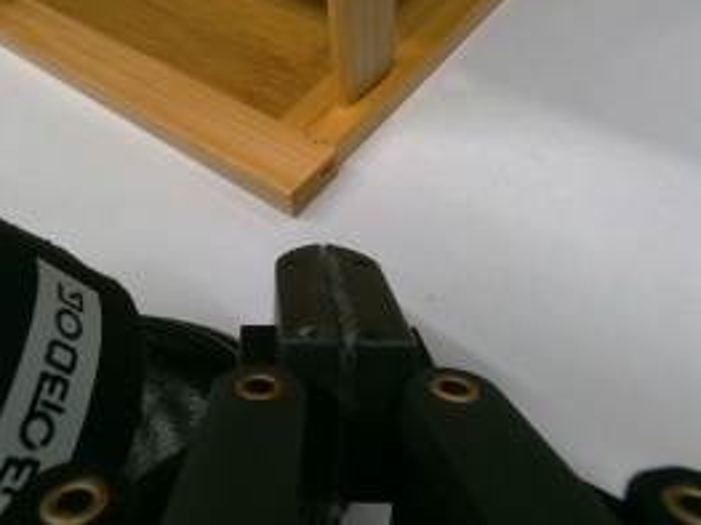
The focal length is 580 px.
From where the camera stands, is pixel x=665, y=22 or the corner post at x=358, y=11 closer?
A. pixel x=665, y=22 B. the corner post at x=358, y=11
B.
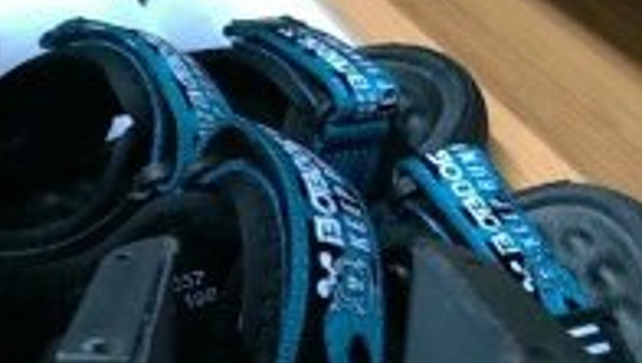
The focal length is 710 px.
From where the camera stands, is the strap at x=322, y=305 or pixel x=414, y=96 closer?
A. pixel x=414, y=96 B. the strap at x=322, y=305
B.
